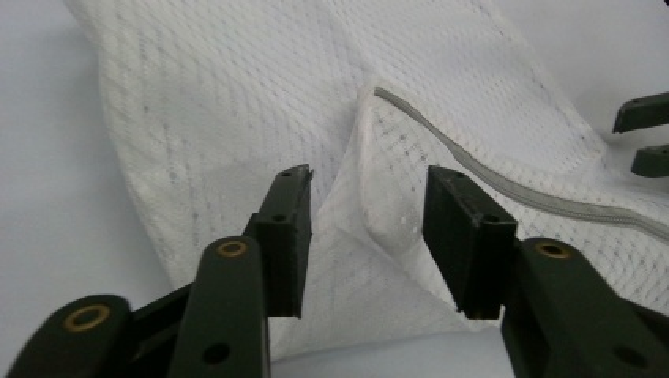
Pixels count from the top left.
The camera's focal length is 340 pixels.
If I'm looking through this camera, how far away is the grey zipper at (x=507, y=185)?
190 mm
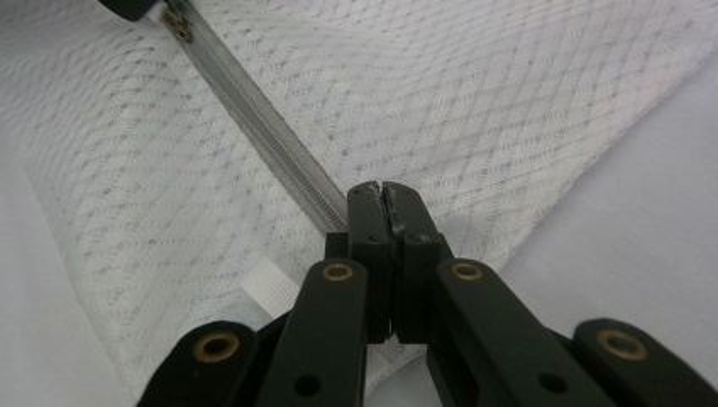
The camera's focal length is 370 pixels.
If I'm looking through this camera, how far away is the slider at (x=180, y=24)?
154 mm
